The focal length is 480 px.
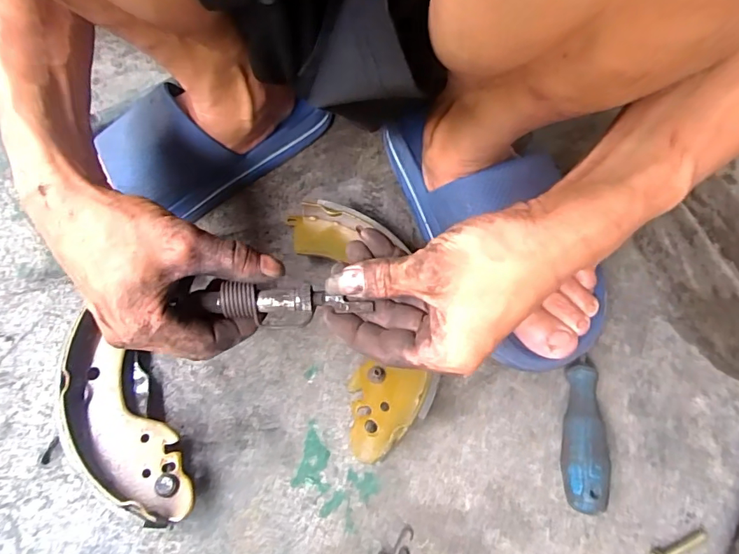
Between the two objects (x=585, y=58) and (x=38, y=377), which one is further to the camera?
(x=38, y=377)

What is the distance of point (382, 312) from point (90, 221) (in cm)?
17.6

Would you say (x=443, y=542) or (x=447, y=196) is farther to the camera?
(x=447, y=196)

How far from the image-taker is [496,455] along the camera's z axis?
0.365 m

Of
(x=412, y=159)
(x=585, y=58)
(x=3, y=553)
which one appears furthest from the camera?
(x=412, y=159)

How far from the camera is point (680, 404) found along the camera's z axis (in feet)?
1.285

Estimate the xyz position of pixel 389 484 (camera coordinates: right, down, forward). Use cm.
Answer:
(1.2, 14.3, 35.0)

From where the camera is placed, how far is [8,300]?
0.394 meters

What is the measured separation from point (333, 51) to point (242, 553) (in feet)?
1.031

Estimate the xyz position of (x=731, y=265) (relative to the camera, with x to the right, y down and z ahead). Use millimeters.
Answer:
(304, -13, 450)

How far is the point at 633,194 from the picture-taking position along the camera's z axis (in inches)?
9.92

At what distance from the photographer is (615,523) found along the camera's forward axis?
0.350 metres

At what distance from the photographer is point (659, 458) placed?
37.2cm

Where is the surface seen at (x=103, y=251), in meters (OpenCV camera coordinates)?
(-0.147, -0.014, 0.251)

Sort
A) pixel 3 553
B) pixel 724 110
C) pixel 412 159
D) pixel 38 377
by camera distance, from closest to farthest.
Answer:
1. pixel 724 110
2. pixel 3 553
3. pixel 38 377
4. pixel 412 159

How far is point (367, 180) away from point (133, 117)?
0.228 m

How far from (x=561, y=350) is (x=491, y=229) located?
0.151 meters

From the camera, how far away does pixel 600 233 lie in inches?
9.93

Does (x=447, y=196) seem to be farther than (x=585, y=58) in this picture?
Yes

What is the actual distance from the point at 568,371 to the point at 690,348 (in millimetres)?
103

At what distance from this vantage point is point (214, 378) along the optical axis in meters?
0.377

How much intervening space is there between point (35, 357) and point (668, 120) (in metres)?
0.462

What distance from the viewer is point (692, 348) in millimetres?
413
